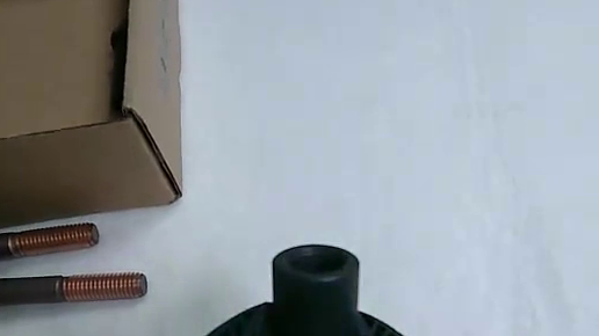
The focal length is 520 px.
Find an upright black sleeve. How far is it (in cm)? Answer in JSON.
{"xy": [312, 277], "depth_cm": 11.0}
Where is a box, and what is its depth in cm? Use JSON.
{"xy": [56, 86], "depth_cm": 23.1}
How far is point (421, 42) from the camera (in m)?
0.23
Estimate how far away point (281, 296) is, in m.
0.12
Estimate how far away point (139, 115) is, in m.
0.16
